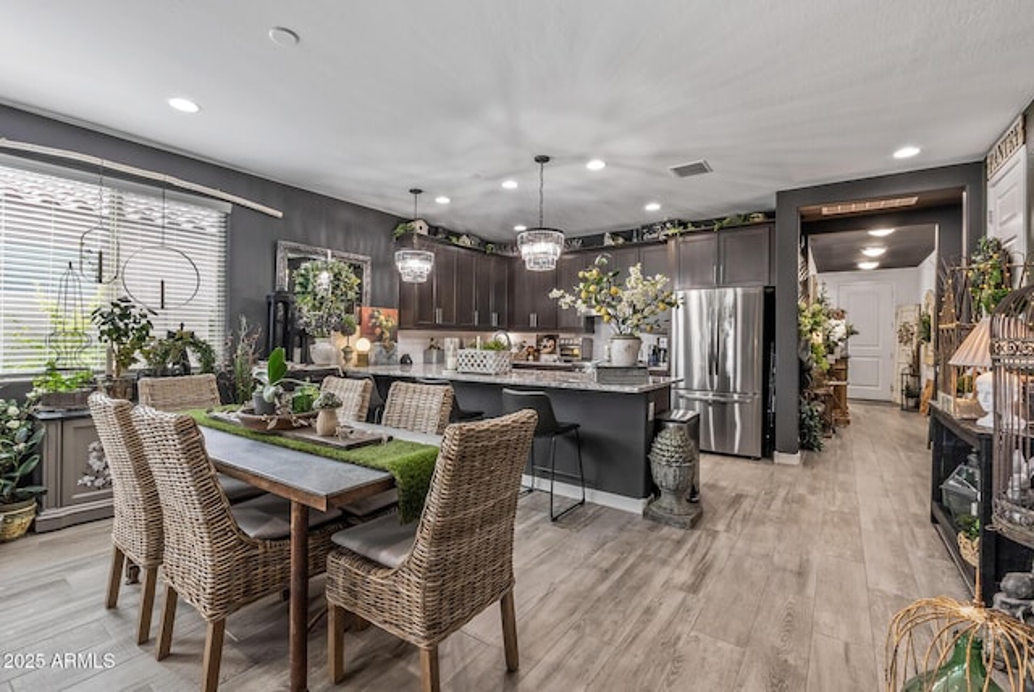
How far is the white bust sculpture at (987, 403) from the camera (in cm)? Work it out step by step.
Endpoints: (991, 371), (991, 428)
Real span ≈ 29.0 cm
Apparent span = 428 - 371 = 57 px
Focal length ≈ 490 px
Distance from the camera = focal length × real span / apparent span = 490 × 29.0 / 57 = 249.3 cm
